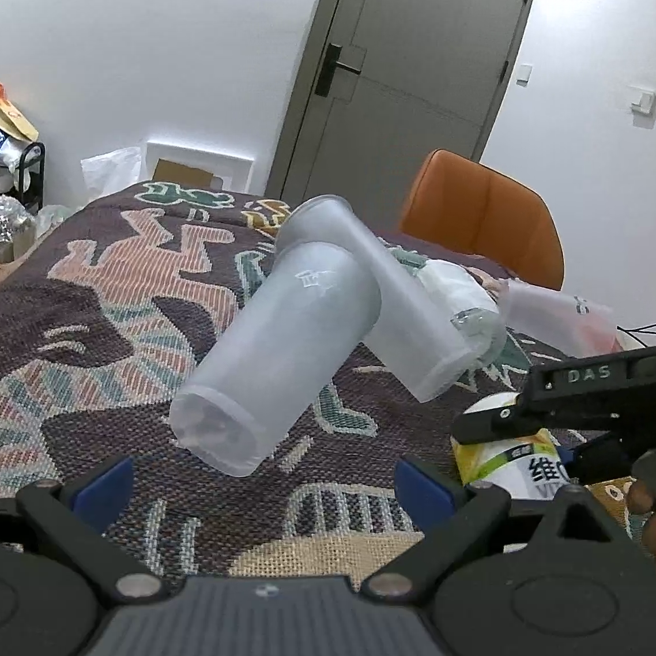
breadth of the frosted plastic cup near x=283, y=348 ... 6cm.
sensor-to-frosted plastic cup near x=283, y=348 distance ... 22cm.
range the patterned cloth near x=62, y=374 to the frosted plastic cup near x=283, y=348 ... 13cm.
